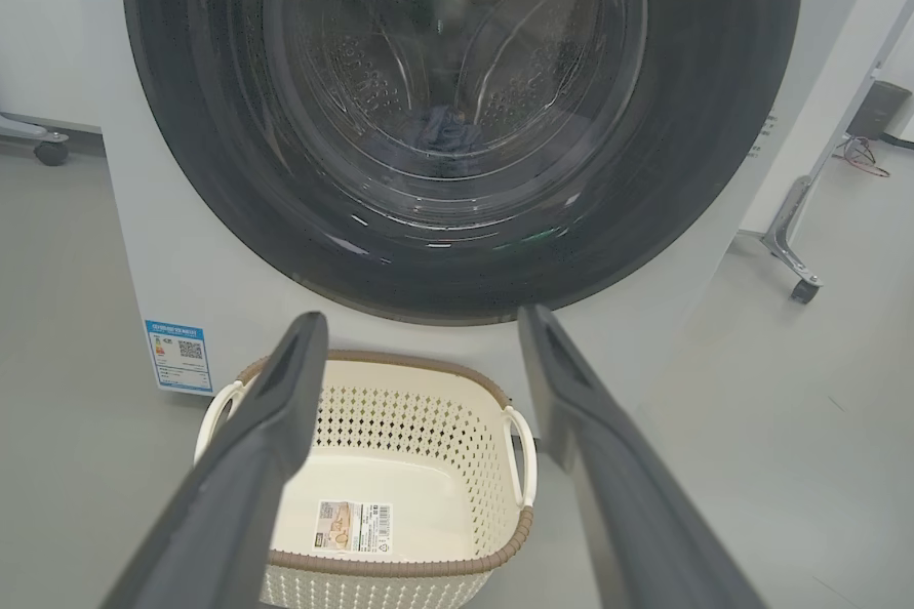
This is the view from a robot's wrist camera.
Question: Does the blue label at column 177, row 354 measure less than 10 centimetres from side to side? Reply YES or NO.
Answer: YES

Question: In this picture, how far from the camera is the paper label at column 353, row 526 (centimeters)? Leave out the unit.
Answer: 53.3

